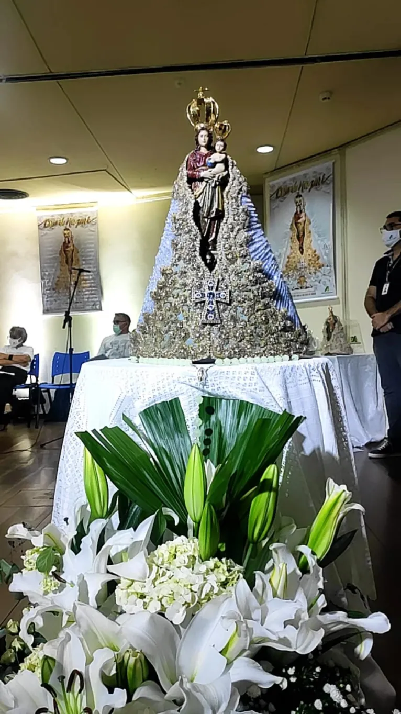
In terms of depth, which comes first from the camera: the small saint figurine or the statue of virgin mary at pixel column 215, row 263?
the statue of virgin mary
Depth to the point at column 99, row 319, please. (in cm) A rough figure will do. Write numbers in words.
six hundred eighty-five centimetres
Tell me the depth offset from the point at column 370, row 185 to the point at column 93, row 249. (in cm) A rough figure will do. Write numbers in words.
one hundred ninety-two centimetres
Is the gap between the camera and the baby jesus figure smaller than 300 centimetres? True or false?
true
